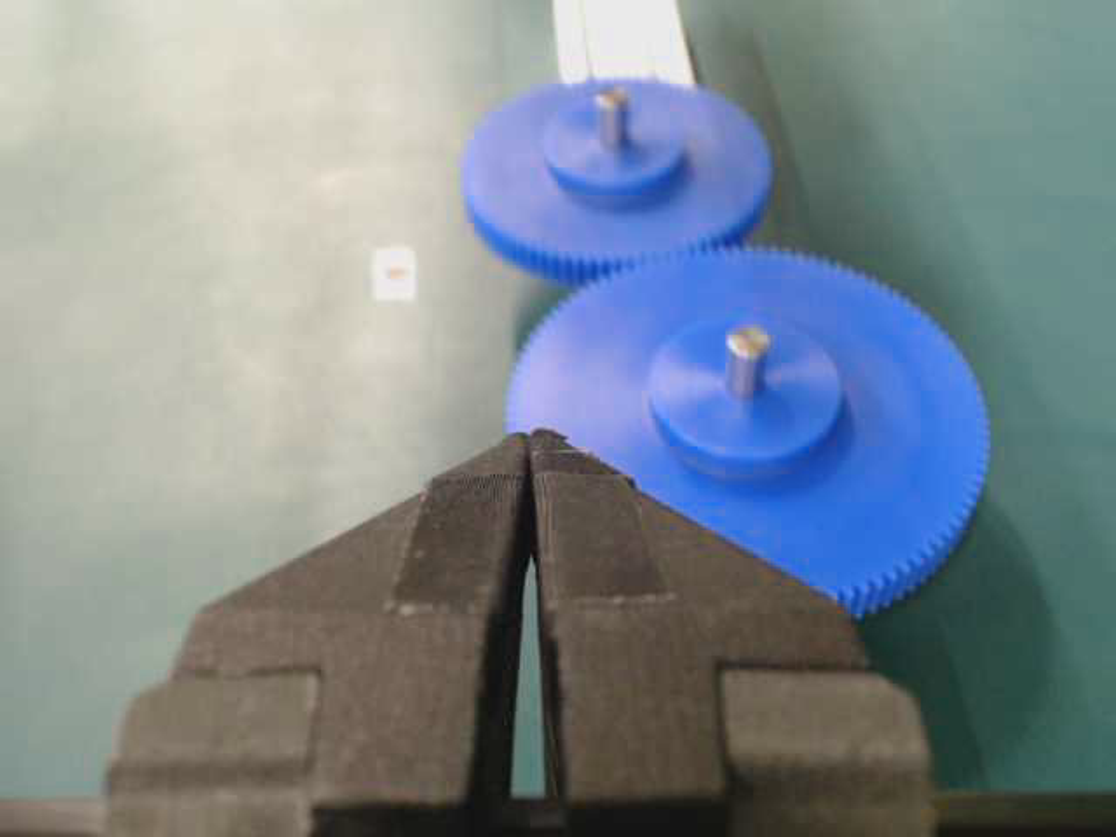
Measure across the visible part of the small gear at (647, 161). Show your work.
True span ≈ 12.2 cm
Endpoints: (468, 208), (759, 133)
Apparent span = √((759 − 468)² + (208 − 133)²) = 301 px
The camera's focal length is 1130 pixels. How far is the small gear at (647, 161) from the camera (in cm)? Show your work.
Distance = focal length × true span / apparent span = 1130 × 12.2 / 301 = 45.8 cm
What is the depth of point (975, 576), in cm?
37.9
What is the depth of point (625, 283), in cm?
40.3
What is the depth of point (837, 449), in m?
0.35
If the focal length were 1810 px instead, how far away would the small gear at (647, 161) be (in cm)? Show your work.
Distance = focal length × true span / apparent span = 1810 × 12.2 / 301 = 73.4 cm
